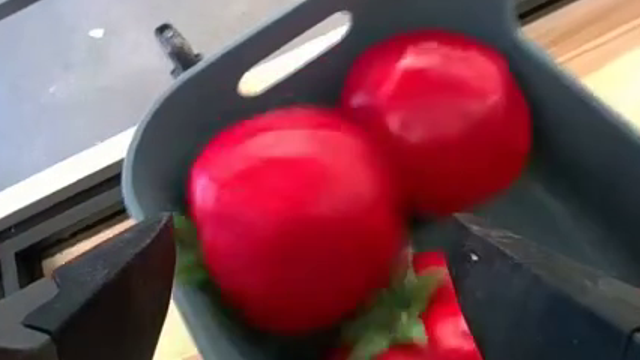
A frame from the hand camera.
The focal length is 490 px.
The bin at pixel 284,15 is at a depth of 155 millimetres.
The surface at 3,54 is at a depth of 1448 millimetres.
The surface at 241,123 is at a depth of 160 millimetres.
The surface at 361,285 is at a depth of 145 millimetres.
